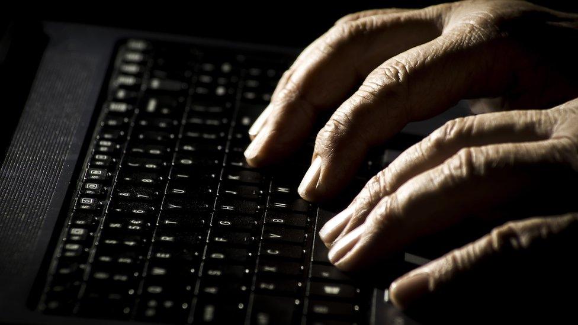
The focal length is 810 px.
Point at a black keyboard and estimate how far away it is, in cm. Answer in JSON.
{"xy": [192, 202], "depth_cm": 64.2}
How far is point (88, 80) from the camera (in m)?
0.737
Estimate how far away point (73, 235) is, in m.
0.614
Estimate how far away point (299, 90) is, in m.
0.707
